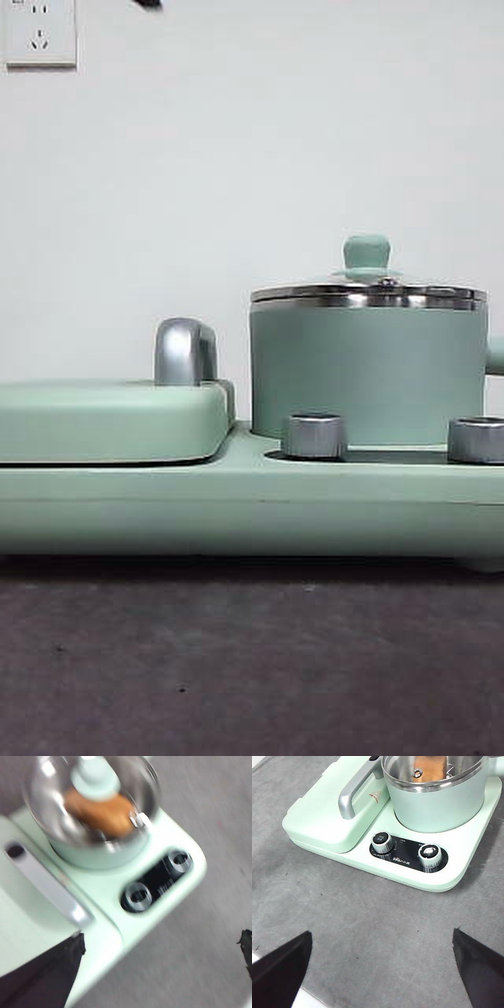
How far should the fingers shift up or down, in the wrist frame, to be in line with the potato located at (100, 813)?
Up 42 mm.
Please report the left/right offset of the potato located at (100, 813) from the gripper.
Left 76 mm.
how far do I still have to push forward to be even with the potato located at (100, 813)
200 mm.
